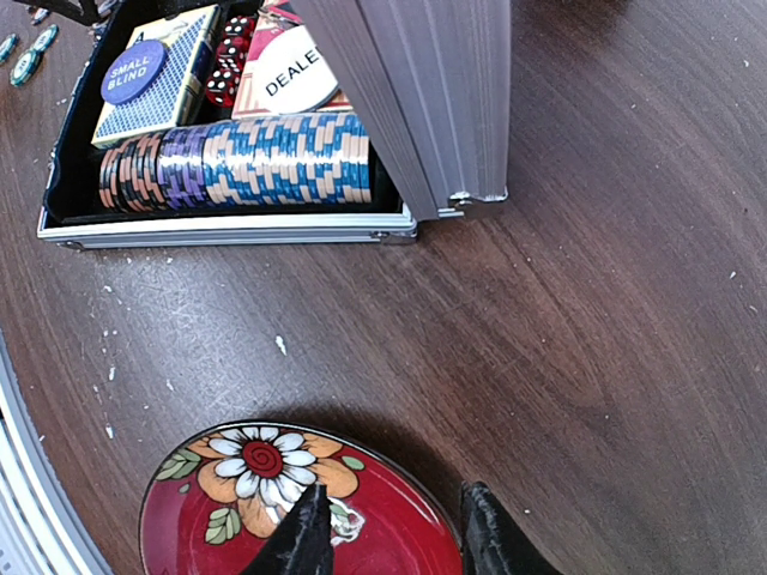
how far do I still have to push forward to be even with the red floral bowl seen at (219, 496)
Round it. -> Roughly 0.04 metres ahead of the tips.
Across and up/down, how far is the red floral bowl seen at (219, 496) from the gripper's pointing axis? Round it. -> Shift 0.08 metres to the left and 0.07 metres down.
